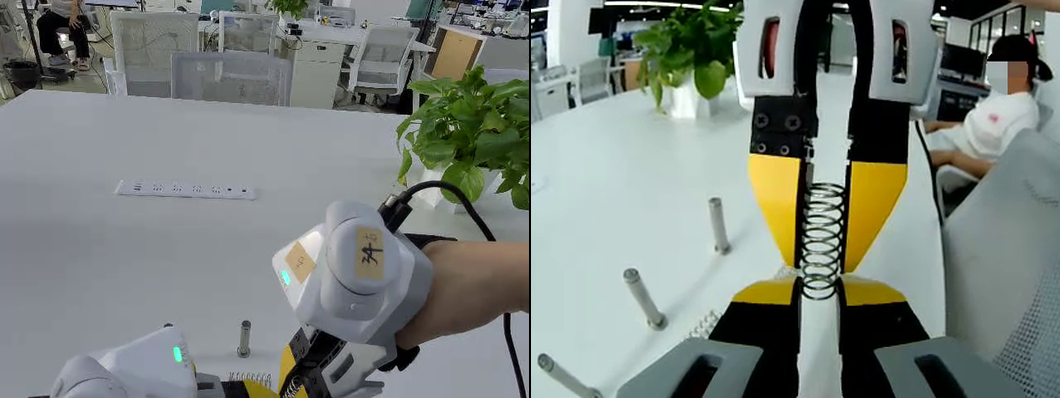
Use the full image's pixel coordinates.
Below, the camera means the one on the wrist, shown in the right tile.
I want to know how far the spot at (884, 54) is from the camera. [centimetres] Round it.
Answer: 8 centimetres
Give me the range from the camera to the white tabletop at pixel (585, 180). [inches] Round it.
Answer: 13 inches
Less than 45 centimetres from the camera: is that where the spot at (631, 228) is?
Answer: yes
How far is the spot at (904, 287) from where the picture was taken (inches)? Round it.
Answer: 9 inches
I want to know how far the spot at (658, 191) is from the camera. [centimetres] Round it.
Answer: 34 centimetres
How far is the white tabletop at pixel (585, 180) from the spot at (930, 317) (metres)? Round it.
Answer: 0.49 metres
